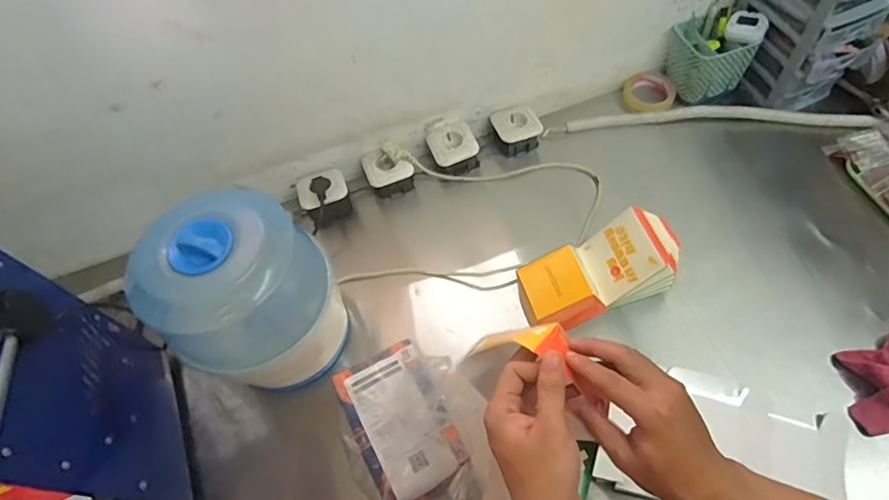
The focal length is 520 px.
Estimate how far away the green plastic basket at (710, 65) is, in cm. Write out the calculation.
Opposite edges: (668, 34), (747, 69)
Physical span ≈ 16.6 cm
Apparent span = sqrt((747 - 668)^2 + (69 - 34)^2) = 86 px
Depth = focal length * physical span / apparent span = 520 * 16.6 / 86 = 100.4 cm
